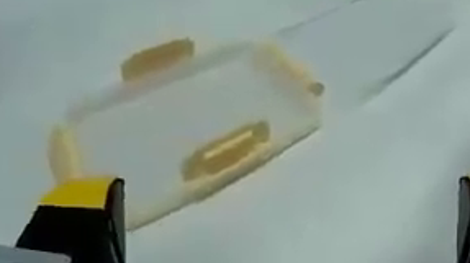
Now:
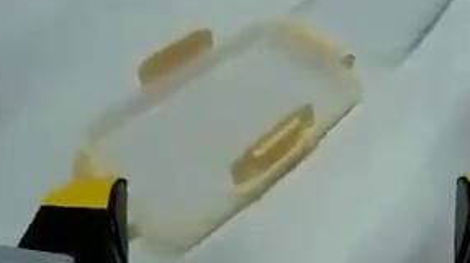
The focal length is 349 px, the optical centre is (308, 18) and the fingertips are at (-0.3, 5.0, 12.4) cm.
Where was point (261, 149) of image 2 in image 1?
[211, 152]
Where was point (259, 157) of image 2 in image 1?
[208, 160]
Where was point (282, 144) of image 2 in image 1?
[232, 152]
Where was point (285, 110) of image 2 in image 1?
[240, 122]
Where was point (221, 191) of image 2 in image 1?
[171, 185]
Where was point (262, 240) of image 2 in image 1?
[205, 237]
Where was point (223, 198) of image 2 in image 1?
[172, 191]
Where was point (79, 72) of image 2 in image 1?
[70, 60]
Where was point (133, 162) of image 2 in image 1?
[103, 147]
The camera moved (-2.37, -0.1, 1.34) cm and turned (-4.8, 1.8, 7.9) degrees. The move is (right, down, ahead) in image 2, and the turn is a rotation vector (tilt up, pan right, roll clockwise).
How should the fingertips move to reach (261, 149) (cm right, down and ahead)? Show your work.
Same point in image 1: (211, 152)
Lens distortion: too large to triangulate
Depth by eye ≈ 16.9 cm
Right of the camera ≈ -2.4 cm
Down from the camera ≈ 6.7 cm
From the fingertips = (right, down, depth) - fingertips = (-2.4, 6.7, 16.9) - (-0.3, 5.0, 12.4) = (-2.1, 1.7, 4.5) cm
Between the fingers? no
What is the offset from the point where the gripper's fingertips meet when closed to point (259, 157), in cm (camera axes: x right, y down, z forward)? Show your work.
Same point in image 1: (208, 160)
Lens distortion: large, but it mostly cancels out here
Corrected for the turn = (208, 160) rotated by (4.8, -1.8, -7.9) degrees = (218, 141)
Parallax in x = 218 - 259 = -41 px
Pixels from centre = 218 - 308 = -90 px
Depth = (focal length · move right - pixels from centre · move ahead) / parallax = (349 · (-2.37) - (-90) · 1.34) / (-41) = (-827.13 - (-120.6)) / (-41) = -706.53 / (-41) = 17.2 cm
Right of the camera ≈ -2.6 cm
Down from the camera ≈ 7.3 cm
From the fingertips = (right, down, depth) - fingertips = (-2.6, 7.3, 17.2) - (-0.3, 5.0, 12.4) = (-2.3, 2.3, 4.8) cm
Between the fingers? no
